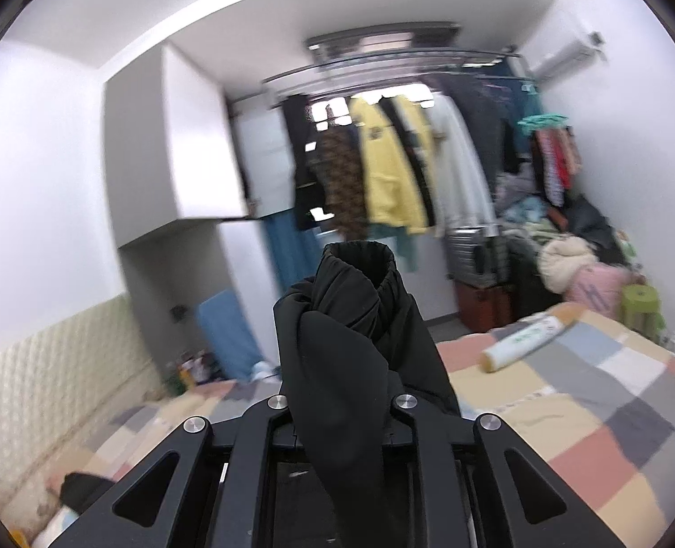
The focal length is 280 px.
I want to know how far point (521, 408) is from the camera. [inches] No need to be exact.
19 inches
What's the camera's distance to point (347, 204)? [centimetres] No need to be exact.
111 centimetres
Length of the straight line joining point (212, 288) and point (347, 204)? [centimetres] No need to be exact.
84 centimetres
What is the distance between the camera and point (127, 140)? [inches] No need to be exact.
36 inches
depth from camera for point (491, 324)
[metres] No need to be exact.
1.65 metres
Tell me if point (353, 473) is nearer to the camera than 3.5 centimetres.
no
